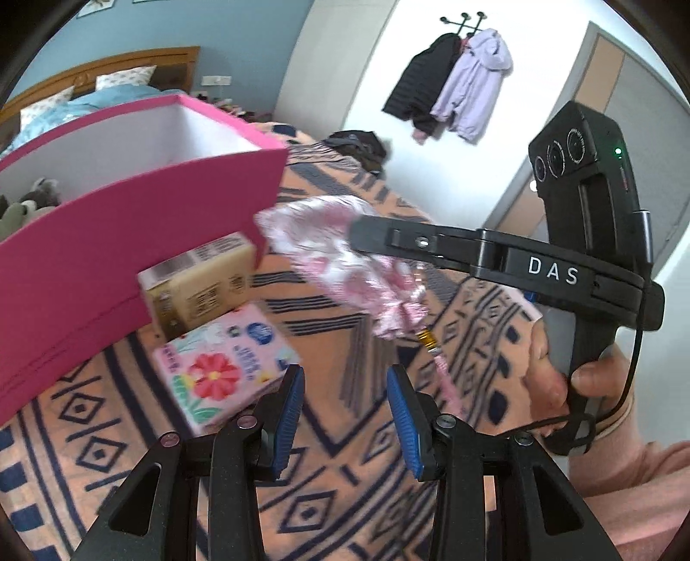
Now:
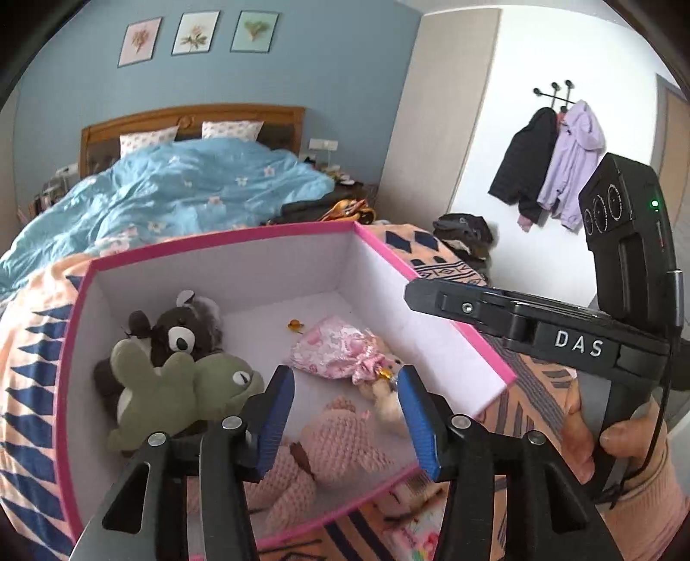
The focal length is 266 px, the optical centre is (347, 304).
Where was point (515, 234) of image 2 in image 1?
[408, 147]
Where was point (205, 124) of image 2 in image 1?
[99, 78]
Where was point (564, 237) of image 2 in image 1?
[462, 148]
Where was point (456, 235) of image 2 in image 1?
[347, 150]
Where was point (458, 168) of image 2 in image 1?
[352, 90]
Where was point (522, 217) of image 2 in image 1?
[417, 131]
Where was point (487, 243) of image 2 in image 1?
[380, 157]
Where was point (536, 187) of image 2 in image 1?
[431, 101]
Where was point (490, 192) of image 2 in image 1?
[384, 110]
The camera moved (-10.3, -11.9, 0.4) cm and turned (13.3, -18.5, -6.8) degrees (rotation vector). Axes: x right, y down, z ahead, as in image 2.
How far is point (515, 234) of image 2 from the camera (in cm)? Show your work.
In image 1: (408, 147)
Lens distortion: too large to triangulate
Depth by eye ~ 129.8 cm
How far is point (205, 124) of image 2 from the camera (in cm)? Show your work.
In image 1: (99, 78)
Lens distortion: too large to triangulate
Depth by eye ~ 129.6 cm
